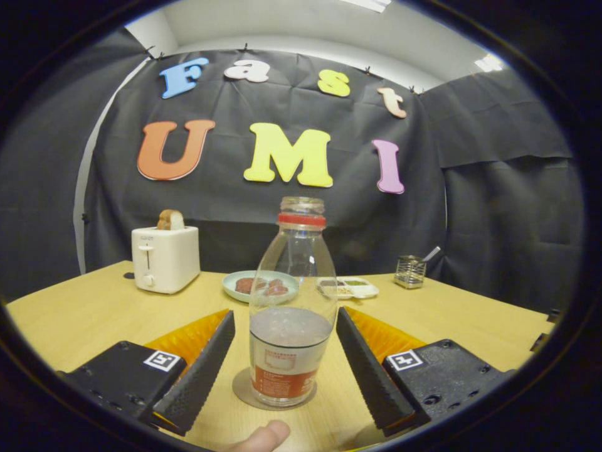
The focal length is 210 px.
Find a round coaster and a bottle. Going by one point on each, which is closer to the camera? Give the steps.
Round coaster: pixel (241, 383), depth ≈ 15.7 cm
Bottle: pixel (294, 284), depth ≈ 11.7 cm
Compare the depths: 11.7 < 15.7
Closer: bottle
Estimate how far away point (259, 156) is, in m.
0.702
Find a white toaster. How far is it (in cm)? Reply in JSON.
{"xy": [163, 248], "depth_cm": 36.8}
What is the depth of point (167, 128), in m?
0.619
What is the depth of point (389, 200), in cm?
81.9
